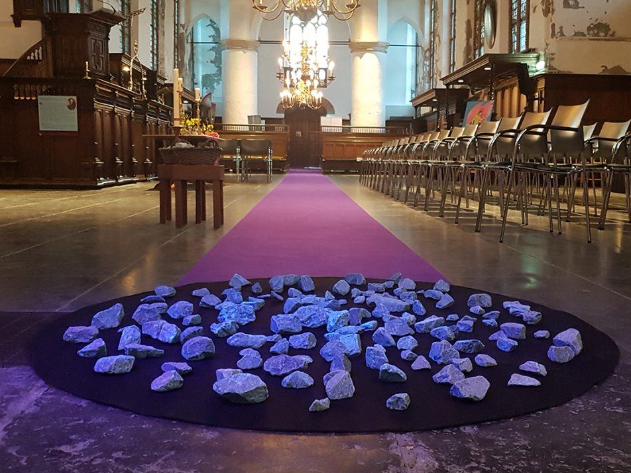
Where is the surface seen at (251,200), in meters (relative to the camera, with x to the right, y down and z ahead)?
(-0.74, -0.42, 7.10)

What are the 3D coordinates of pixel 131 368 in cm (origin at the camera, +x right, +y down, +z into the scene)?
(-42, 30, 138)

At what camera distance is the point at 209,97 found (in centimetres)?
1583

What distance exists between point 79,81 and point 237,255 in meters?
7.15

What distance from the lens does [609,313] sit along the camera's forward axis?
197cm

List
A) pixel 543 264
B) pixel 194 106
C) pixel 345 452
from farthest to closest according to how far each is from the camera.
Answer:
pixel 194 106
pixel 543 264
pixel 345 452

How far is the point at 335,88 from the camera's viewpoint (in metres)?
25.6

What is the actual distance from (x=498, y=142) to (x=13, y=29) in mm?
10814

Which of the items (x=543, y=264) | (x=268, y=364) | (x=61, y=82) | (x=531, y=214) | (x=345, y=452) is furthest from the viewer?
(x=61, y=82)

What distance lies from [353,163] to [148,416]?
686 inches

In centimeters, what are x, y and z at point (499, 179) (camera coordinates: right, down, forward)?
(159, -49, 527)

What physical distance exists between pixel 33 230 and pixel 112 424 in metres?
3.40

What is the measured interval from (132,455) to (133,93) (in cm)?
1089

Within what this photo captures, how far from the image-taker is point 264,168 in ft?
58.9

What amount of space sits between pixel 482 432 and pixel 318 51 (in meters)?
20.6

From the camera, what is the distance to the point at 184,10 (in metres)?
22.6

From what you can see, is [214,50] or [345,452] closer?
[345,452]

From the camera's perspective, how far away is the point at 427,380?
1.33 meters

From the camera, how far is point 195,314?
6.12 feet

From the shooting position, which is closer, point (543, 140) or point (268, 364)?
point (268, 364)

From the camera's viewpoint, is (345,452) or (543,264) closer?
(345,452)

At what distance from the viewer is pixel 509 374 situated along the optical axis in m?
1.36

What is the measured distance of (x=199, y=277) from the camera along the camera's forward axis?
2558mm
